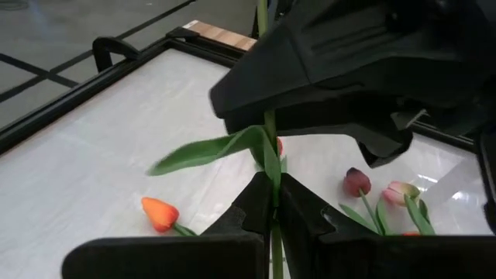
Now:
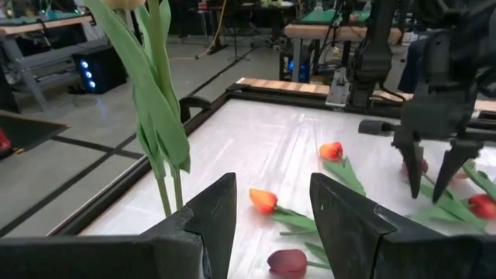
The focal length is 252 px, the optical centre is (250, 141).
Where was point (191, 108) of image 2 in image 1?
[112, 54]
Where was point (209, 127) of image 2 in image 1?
[129, 86]
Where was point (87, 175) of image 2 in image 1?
[10, 100]
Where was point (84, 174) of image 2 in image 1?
[5, 98]
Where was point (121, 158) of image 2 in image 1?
[54, 84]
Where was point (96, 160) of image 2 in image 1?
[24, 82]
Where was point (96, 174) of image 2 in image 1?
[22, 100]
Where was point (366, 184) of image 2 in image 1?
hidden
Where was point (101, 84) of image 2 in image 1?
out of view
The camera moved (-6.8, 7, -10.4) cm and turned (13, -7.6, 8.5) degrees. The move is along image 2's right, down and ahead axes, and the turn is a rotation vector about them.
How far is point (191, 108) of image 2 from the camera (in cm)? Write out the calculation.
Match in image 1: (112, 54)
Lens distortion: small
Corrected for the turn = (112, 54) rotated by (-13, 7.6, -8.5) degrees = (151, 134)
Parallax in x = 151 - 191 = -40 px
Pixels from centre = 151 - 250 = -99 px
Depth = (focal length * move right - pixels from centre * move ahead) / parallax = (252 * (-6.8) - (-99) * (-10.4)) / (-40) = (-1713.6 - 1029.6) / (-40) = -2743.2 / (-40) = 68.6 cm
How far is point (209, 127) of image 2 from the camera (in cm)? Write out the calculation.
Match in image 1: (129, 86)
Lens distortion: small
Corrected for the turn = (129, 86) rotated by (-13, 7.6, -8.5) degrees = (167, 160)
Parallax in x = 167 - 209 = -42 px
Pixels from centre = 167 - 250 = -83 px
Depth = (focal length * move right - pixels from centre * move ahead) / parallax = (252 * (-6.8) - (-83) * (-10.4)) / (-42) = (-1713.6 - 863.2) / (-42) = -2576.8 / (-42) = 61.4 cm
